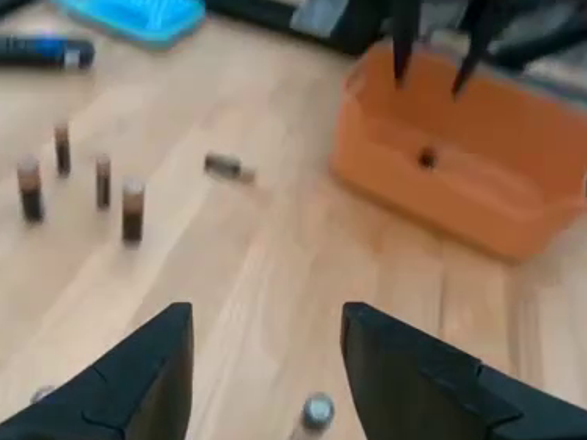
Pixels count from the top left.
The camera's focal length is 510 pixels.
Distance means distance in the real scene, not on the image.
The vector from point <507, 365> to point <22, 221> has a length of 0.33 meters.
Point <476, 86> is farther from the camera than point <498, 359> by 0.12 meters.
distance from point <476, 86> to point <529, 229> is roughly 0.15 meters
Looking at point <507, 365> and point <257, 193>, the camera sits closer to point <507, 365>.
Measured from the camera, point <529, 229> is 0.38 meters away.
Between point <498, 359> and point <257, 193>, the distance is 0.20 meters.
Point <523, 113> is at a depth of 0.46 meters.
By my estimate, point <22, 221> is 0.32 meters from the camera.
